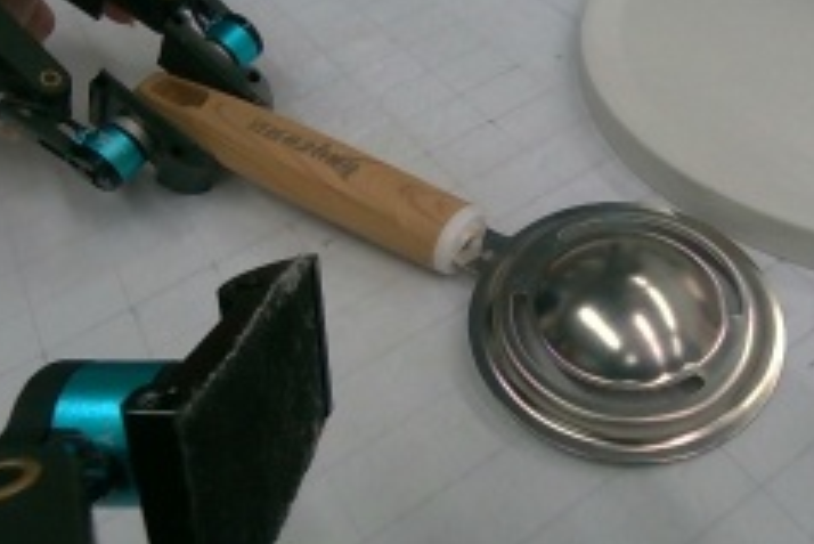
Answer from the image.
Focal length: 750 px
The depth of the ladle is 7 inches.
